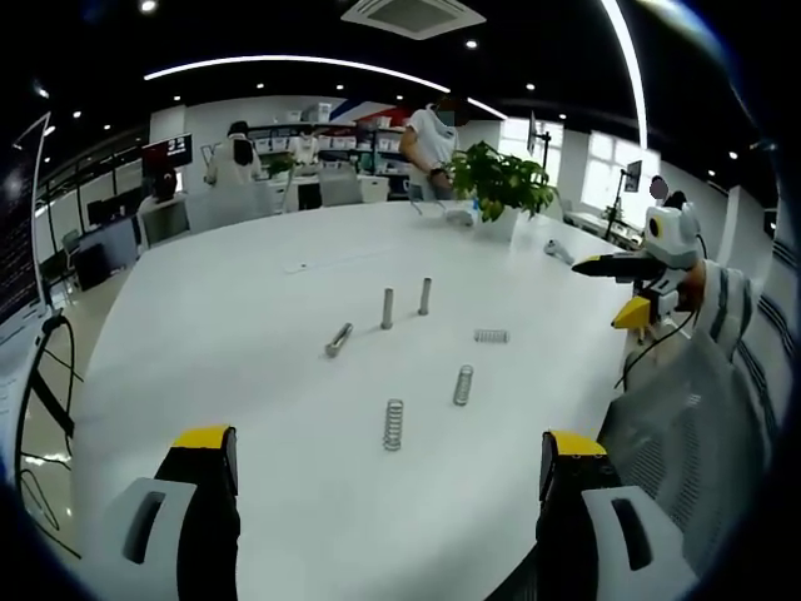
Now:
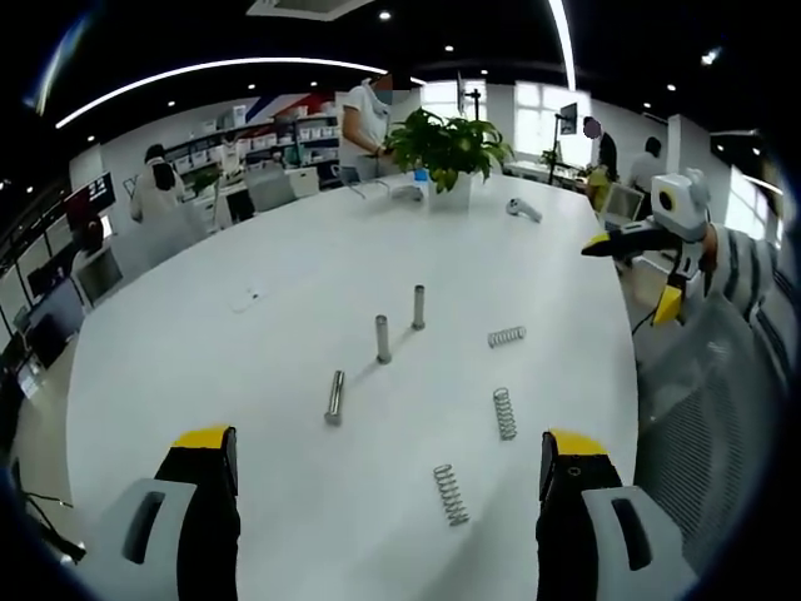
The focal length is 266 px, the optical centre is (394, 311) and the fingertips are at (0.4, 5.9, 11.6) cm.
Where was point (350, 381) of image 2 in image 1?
[355, 333]
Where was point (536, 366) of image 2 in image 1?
[508, 362]
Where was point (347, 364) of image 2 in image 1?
[356, 322]
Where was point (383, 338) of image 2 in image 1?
[388, 307]
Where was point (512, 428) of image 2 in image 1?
[465, 398]
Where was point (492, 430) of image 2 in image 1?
[449, 394]
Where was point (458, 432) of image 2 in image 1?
[421, 387]
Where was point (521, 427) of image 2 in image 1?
[474, 401]
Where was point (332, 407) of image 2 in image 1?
[334, 343]
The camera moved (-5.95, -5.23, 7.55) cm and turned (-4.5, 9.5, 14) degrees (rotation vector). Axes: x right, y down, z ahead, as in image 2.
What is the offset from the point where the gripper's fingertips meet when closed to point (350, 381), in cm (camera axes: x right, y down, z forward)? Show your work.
In image 1: (355, 333)
Lens distortion: small
Corrected for the turn = (355, 333) rotated by (4.5, -9.5, -14) degrees = (313, 327)
Shift in y = 327 - 381 = -54 px
Pixels from centre = 327 - 311 = 16 px
Depth = (focal length · move down - pixels from centre · move ahead) / shift = (266 · (-5.23) - 16 · 7.55) / (-54) = (-1391.18 - 120.8) / (-54) = -1511.98 / (-54) = 28.0 cm
Right of the camera ≈ -4.8 cm
Down from the camera ≈ 7.6 cm
From the fingertips = (right, down, depth) - fingertips = (-4.8, 7.6, 28.0) - (0.4, 5.9, 11.6) = (-5.2, 1.7, 16.4) cm
Is that point where the fingertips would close? no
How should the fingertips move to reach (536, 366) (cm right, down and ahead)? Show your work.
In image 1: (508, 362)
Lens distortion: too large to triangulate
Depth by eye ≈ 27.3 cm
Right of the camera ≈ 16.5 cm
Down from the camera ≈ 6.3 cm
From the fingertips = (right, down, depth) - fingertips = (16.5, 6.3, 27.3) - (0.4, 5.9, 11.6) = (16.1, 0.4, 15.7) cm
Is that point where the fingertips would close? no
